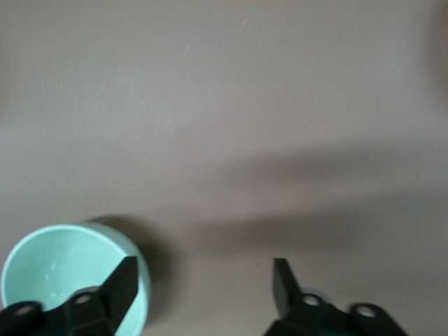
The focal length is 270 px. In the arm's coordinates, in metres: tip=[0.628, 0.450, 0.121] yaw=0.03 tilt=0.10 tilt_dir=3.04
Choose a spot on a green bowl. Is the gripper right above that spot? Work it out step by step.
Green bowl: at (61, 259)
Where the gripper would land: (224, 216)
Offset right in the image ≈ -0.169 m
Offset up in the image ≈ -0.045 m
Image right, in the arm's axes = (cos(yaw), sin(yaw)) = (cos(0.03), sin(0.03)) = (1.000, 0.030)
Image up, in the arm's axes = (-sin(yaw), cos(yaw)) = (-0.030, 1.000)
Move = offset right · image right + offset up · image up = -0.169 · (1.000, 0.030) + (-0.045) · (-0.030, 1.000) = (-0.168, -0.050) m
Target = tip + move = (0.628, 0.450) + (-0.168, -0.050) = (0.460, 0.400) m
Length of the move = √((-0.168)² + (-0.050)²) = 0.175 m
Lined up (within 0.02 m)? 0.175 ≥ 0.02, so no
